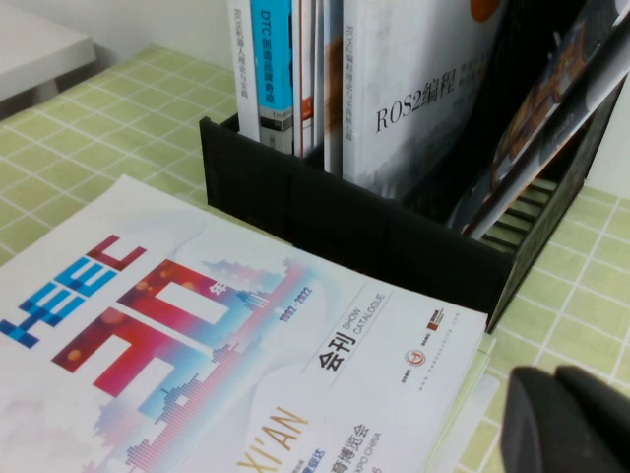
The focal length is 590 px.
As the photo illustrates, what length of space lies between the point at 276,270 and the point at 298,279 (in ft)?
0.057

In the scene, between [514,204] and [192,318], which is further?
[514,204]

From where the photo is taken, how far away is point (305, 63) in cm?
41.4

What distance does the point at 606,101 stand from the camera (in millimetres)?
466

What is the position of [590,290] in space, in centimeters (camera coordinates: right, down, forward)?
(22.8, 3.8, 48.3)

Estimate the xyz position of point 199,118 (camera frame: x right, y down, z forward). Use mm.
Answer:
(-128, -148, 705)

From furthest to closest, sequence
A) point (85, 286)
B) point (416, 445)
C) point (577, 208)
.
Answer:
1. point (577, 208)
2. point (85, 286)
3. point (416, 445)

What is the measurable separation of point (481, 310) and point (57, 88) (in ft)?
2.582

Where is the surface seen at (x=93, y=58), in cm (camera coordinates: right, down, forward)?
(-33.6, -29.0, 94.1)

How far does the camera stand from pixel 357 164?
0.439 meters

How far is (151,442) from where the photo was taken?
11.82 inches

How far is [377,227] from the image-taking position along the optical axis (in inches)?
15.87

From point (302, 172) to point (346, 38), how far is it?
0.306ft

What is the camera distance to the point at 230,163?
1.519ft

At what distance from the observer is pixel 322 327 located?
1.172 ft

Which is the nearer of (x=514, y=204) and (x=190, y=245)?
(x=190, y=245)

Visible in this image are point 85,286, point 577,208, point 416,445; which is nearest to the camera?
point 416,445

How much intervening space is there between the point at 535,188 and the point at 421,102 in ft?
0.596

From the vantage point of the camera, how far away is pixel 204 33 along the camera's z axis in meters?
0.808

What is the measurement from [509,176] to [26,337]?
31.0 cm

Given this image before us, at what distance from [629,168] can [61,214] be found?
20.85 inches

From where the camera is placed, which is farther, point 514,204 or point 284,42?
point 514,204

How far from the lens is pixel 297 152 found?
0.462 metres
